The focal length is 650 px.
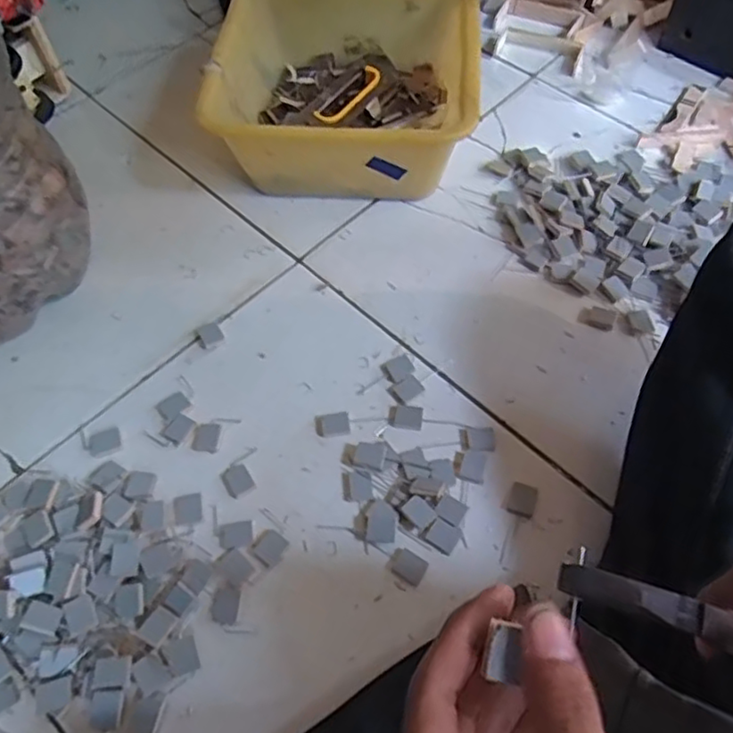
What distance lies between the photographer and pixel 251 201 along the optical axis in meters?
0.709

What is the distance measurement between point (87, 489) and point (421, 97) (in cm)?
54.8

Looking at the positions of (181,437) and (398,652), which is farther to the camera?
(181,437)

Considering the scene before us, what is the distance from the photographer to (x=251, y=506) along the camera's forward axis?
54.1cm

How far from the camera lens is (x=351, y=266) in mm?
662

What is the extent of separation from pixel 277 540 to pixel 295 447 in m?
0.082

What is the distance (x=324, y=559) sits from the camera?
0.520 metres

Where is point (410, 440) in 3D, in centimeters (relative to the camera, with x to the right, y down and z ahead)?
(3.8, 6.4, 56.4)

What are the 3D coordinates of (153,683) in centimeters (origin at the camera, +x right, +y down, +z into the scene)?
(-15.0, 22.4, 47.1)

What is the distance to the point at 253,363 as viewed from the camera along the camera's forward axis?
1.996 ft

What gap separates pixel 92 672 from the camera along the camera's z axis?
0.472 meters

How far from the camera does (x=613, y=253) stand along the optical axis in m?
0.646

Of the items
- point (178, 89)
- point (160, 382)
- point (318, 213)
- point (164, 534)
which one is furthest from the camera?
point (178, 89)

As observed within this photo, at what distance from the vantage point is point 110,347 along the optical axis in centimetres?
62.7

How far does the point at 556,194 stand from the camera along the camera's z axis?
0.677 metres

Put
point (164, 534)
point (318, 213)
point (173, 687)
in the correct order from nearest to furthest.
1. point (173, 687)
2. point (164, 534)
3. point (318, 213)

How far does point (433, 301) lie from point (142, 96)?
469mm

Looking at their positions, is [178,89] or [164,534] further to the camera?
[178,89]

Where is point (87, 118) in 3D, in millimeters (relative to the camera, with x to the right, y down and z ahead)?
(-343, -306, 798)

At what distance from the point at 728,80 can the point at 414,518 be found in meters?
0.653

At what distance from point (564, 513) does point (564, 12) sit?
0.659 metres

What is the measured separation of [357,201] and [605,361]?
1.007 feet

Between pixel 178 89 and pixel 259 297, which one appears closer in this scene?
pixel 259 297
